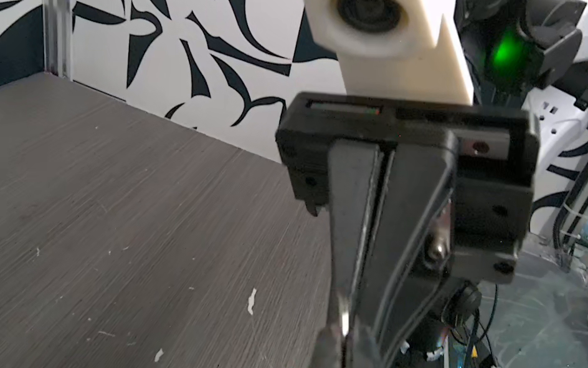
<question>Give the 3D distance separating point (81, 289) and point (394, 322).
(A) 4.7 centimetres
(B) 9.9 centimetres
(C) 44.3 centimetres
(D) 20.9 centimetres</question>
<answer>C</answer>
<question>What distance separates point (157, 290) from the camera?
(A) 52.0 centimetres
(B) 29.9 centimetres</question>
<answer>A</answer>
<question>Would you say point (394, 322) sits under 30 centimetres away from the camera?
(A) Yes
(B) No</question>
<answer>A</answer>
